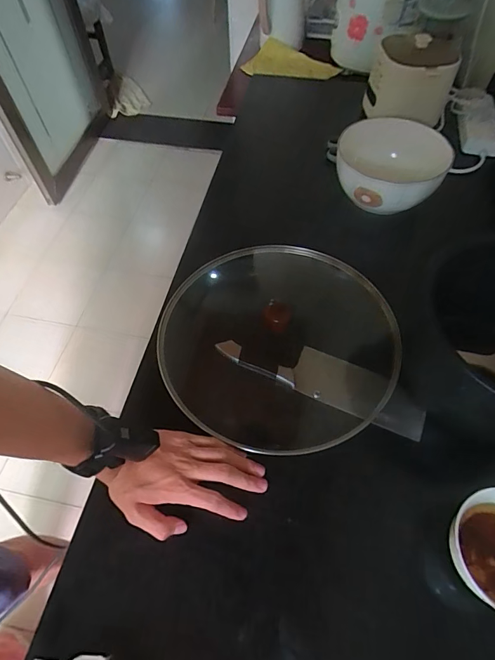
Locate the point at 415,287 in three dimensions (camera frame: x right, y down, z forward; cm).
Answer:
(23.4, -5.9, 52.7)

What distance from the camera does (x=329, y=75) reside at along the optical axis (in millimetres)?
1098

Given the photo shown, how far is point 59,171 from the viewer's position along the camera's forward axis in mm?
1685

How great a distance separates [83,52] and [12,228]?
3.129ft

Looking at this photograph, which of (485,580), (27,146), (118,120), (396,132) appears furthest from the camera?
(118,120)

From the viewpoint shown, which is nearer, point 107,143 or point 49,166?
point 49,166

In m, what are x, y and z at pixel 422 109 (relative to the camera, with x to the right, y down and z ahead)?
(0.376, -0.475, 0.815)

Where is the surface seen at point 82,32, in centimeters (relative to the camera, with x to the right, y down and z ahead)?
(-79.0, -142.7, 181.8)

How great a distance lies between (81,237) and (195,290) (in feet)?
4.29

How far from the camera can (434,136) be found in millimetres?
623

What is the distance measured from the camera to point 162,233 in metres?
1.96

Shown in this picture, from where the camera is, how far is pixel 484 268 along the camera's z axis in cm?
47.5

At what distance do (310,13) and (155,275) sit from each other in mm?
1052

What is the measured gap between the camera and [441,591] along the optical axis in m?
0.39

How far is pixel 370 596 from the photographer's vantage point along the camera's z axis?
39.6 centimetres

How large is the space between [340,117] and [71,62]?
1.44m

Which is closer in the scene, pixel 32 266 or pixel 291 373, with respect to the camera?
pixel 291 373

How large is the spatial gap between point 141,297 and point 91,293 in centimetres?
24.1

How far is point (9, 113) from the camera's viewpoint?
1.51 m

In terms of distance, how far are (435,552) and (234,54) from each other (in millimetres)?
2470

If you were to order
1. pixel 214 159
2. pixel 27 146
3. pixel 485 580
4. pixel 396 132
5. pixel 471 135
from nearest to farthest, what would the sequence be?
1. pixel 485 580
2. pixel 396 132
3. pixel 471 135
4. pixel 27 146
5. pixel 214 159

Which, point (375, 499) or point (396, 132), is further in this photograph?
point (396, 132)

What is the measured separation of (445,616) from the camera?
0.38m
